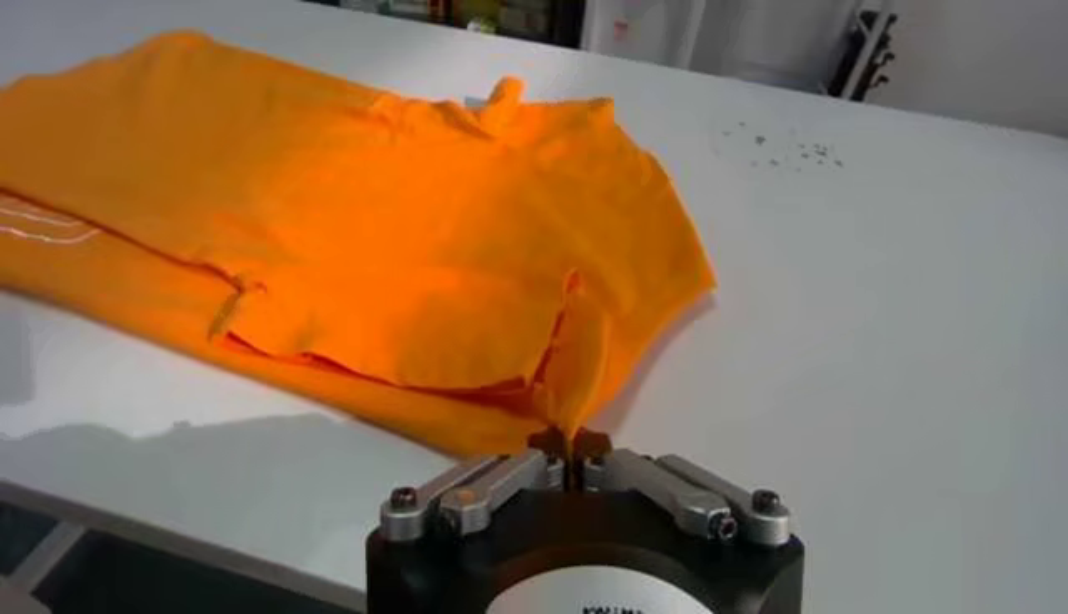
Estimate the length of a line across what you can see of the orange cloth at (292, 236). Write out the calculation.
Real size ≈ 41.5 cm
Edge pixels: (22, 197), (696, 296)
Apparent size = sqrt((696 - 22)^2 + (296 - 197)^2) = 681 px
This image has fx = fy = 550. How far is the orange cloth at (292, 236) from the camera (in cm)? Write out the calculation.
Distance from the camera = focal length * real size / apparent size = 550 * 41.5 / 681 = 33.5 cm
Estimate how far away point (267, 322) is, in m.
0.285
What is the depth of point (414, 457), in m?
0.251
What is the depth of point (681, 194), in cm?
42.6
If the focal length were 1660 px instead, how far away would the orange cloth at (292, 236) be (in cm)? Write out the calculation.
Distance from the camera = focal length * real size / apparent size = 1660 * 41.5 / 681 = 101.2 cm
